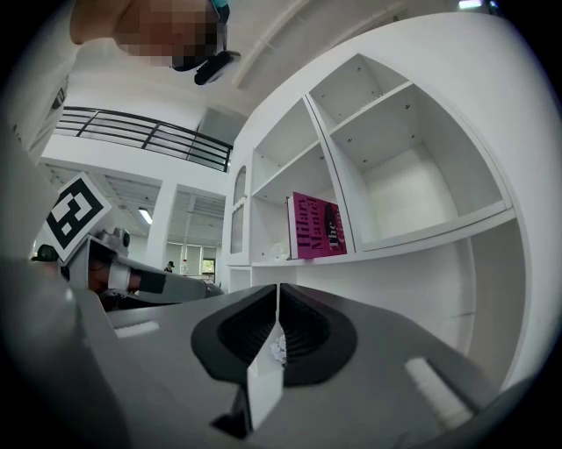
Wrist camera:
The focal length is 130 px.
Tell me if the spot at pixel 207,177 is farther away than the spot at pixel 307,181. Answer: yes
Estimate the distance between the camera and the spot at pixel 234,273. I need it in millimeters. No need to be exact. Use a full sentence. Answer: The range from the camera to the spot at pixel 234,273 is 701 millimeters.
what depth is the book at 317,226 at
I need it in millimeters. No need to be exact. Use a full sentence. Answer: The book at 317,226 lies at roughly 330 millimeters from the camera.
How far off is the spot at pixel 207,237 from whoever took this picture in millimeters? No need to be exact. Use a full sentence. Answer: The picture puts the spot at pixel 207,237 at a depth of 4091 millimeters.
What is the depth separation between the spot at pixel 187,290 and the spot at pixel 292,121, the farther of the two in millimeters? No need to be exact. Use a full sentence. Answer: The extra depth of the spot at pixel 292,121 over the spot at pixel 187,290 is 446 millimeters.
